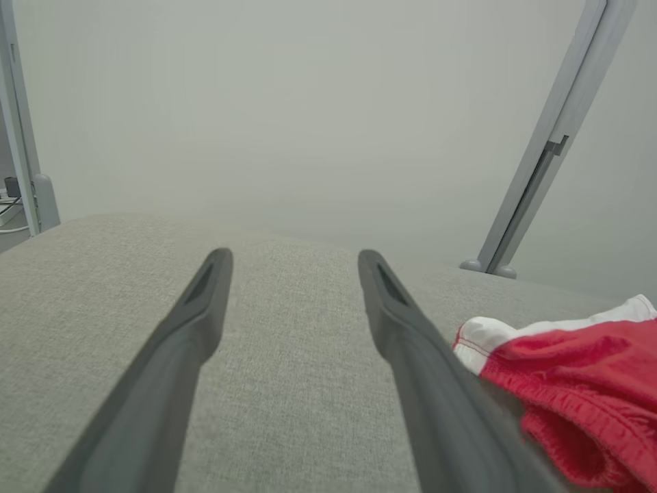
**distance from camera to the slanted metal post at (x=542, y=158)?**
around 61.2 cm

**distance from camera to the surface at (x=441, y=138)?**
around 59.6 cm

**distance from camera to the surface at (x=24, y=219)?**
around 99.4 cm

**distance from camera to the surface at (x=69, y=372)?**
around 18.9 cm

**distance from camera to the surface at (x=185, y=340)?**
around 7.1 cm

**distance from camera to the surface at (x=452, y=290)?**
around 34.6 cm

